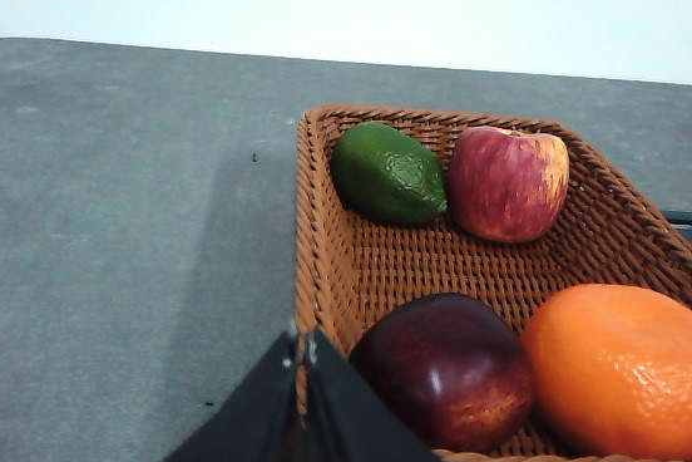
Q: Give the true size of the green lime-like fruit seen at x=389, y=172 along its longest axis.
A: 8.3 cm
Q: How far is the green lime-like fruit seen at x=389, y=172 to the orange seen at x=616, y=368?
A: 17.5 cm
Q: open gripper how much for the green lime-like fruit seen at x=389, y=172?
A: 5.8 cm
Q: what depth is the orange at
A: 20.6 cm
Q: Distance between the red apple seen at x=507, y=182 and the basket seen at x=360, y=249 please
A: 9.4 cm
Q: Which is the far one, the red apple or the dark red fruit seen at x=448, y=368?
A: The red apple
